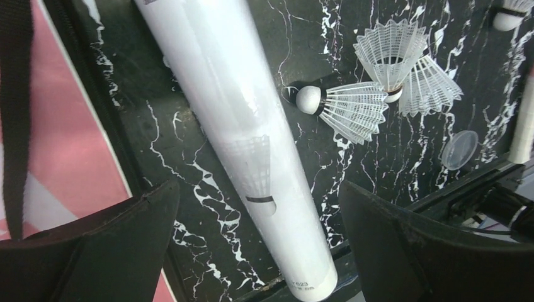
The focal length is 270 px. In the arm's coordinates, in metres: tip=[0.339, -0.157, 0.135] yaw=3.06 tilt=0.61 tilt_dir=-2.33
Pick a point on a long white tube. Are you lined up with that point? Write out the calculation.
Long white tube: at (203, 29)
Where the gripper would land if lowered vertically: (224, 145)
Error right in the image ≈ -0.011 m
Error up in the image ≈ 0.078 m
Image right, in the arm's axes = (cos(yaw), sin(yaw)) = (cos(3.06), sin(3.06)) = (-0.997, 0.082)
Image up, in the arm's axes = (-sin(yaw), cos(yaw)) = (-0.082, -0.997)
Move = error right * image right + error up * image up = -0.011 * (-0.997, 0.082) + 0.078 * (-0.082, -0.997) = (0.005, -0.079) m
Goal = tip + move = (0.339, -0.157) + (0.005, -0.079) = (0.344, -0.236) m
Length of the move = sqrt(0.005^2 + (-0.079)^2) = 0.079 m
Lined up (within 0.02 m)? 0.079 >= 0.02, so no
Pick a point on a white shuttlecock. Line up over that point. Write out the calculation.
White shuttlecock: at (390, 46)
Where the gripper would land if lowered vertically: (224, 145)
Error right in the image ≈ 0.190 m
Error up in the image ≈ 0.066 m
Image right, in the arm's axes = (cos(yaw), sin(yaw)) = (cos(3.06), sin(3.06)) = (-0.997, 0.082)
Image up, in the arm's axes = (-sin(yaw), cos(yaw)) = (-0.082, -0.997)
Move = error right * image right + error up * image up = 0.190 * (-0.997, 0.082) + 0.066 * (-0.082, -0.997) = (-0.195, -0.050) m
Goal = tip + move = (0.339, -0.157) + (-0.195, -0.050) = (0.144, -0.207) m
Length of the move = sqrt((-0.195)^2 + (-0.050)^2) = 0.201 m
Lined up before moving (within 0.02 m)? 0.201 >= 0.02, so no
